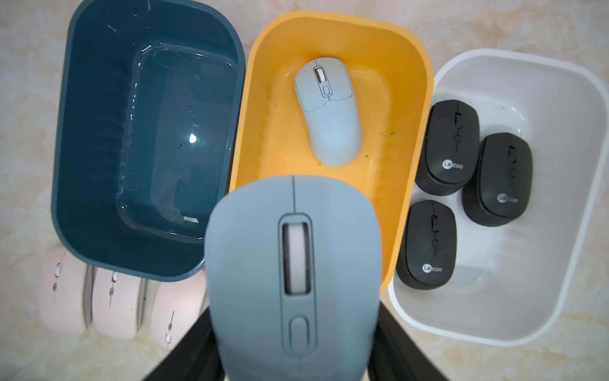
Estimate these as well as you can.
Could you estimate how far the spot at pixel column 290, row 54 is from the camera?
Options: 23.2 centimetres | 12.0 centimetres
23.2 centimetres
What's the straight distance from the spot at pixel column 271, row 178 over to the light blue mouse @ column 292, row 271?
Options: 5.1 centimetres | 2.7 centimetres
2.7 centimetres
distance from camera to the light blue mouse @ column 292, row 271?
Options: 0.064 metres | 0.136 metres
0.064 metres
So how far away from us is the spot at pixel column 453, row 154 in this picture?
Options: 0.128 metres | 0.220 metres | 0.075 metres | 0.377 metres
0.220 metres
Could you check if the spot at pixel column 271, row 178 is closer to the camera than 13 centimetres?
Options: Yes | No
Yes
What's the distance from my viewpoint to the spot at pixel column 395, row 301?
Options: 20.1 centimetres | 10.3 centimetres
20.1 centimetres
